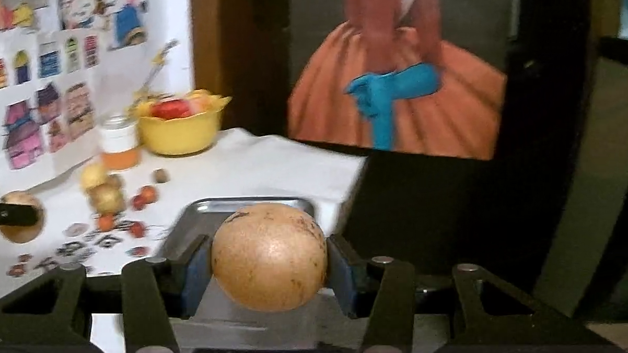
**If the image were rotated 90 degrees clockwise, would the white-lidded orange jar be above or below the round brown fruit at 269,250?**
above

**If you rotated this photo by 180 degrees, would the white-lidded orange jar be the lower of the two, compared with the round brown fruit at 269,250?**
yes

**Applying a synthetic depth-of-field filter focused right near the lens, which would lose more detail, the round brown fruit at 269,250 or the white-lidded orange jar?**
the white-lidded orange jar

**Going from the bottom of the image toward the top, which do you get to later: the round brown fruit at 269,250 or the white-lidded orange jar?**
the white-lidded orange jar

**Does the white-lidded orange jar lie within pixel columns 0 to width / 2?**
yes

